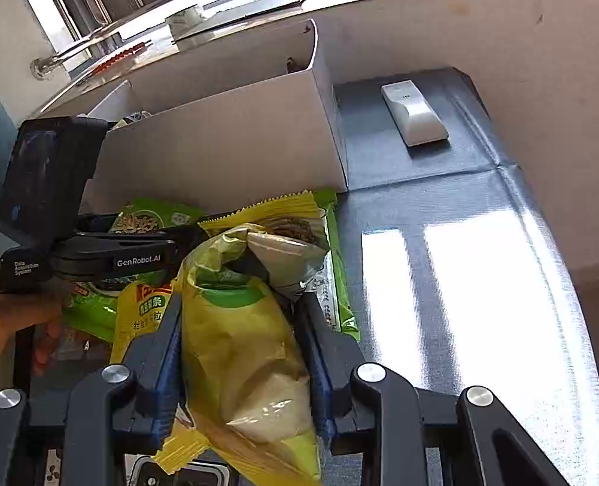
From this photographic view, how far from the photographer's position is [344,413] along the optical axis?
0.08 metres

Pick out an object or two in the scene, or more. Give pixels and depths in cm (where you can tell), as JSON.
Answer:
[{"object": "white remote", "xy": [413, 113], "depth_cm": 34.3}, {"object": "grey table", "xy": [455, 275], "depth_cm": 23.8}, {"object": "crumpled yellow-green snack bag", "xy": [246, 335]}]

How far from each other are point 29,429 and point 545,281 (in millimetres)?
271

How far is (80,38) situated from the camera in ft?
2.91

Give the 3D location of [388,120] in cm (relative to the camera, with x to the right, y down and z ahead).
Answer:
(10.6, -13.8, 40.1)

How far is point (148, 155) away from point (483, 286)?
0.30m

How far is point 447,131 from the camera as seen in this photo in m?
0.33

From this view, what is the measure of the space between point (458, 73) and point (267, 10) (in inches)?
12.77

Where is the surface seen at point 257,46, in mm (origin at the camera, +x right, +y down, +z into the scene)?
(-47, -249, 418)

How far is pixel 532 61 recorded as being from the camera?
0.43 m

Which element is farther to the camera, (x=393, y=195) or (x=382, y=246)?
(x=393, y=195)

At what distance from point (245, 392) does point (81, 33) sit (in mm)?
1263

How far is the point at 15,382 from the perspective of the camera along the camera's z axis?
7.15 inches

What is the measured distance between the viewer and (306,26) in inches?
15.56

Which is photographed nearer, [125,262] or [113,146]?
[125,262]

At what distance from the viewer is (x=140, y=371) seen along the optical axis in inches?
3.10

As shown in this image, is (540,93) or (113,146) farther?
(540,93)

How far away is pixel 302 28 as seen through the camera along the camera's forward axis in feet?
1.30
